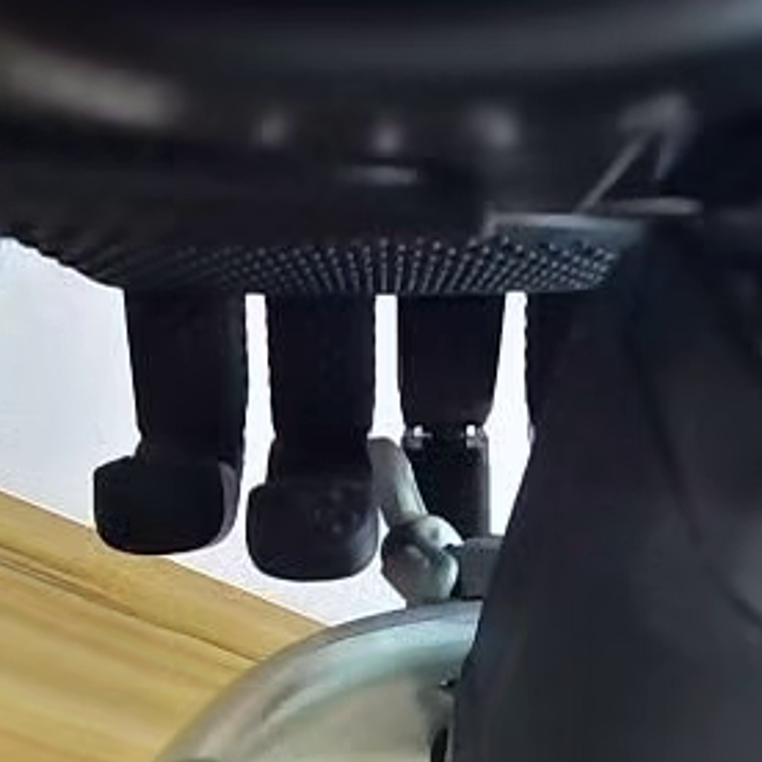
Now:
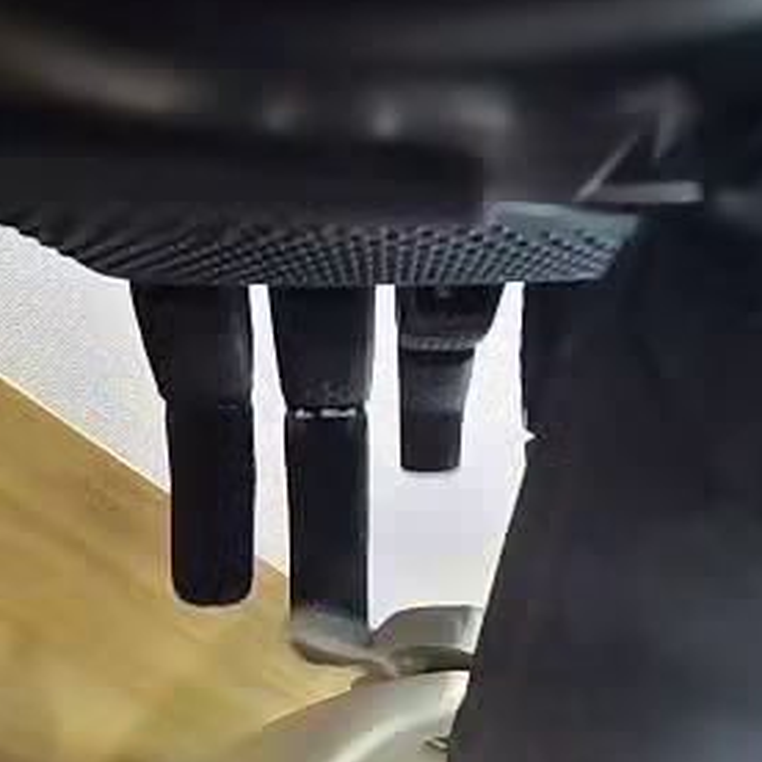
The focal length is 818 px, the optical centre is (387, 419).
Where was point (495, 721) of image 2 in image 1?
on the gripper
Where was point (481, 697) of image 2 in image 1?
on the gripper
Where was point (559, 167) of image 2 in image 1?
on the gripper
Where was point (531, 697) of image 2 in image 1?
on the gripper
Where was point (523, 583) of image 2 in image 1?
on the gripper
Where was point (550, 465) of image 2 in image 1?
on the gripper
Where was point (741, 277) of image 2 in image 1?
on the gripper
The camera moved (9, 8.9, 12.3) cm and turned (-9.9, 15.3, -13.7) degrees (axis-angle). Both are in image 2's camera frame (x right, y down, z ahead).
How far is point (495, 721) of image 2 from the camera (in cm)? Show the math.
Match in image 1: it moves with the camera, so can't triangulate
Depth ≈ 6.6 cm
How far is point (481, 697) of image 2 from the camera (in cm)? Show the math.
Match in image 1: it moves with the camera, so can't triangulate
Depth ≈ 6.8 cm
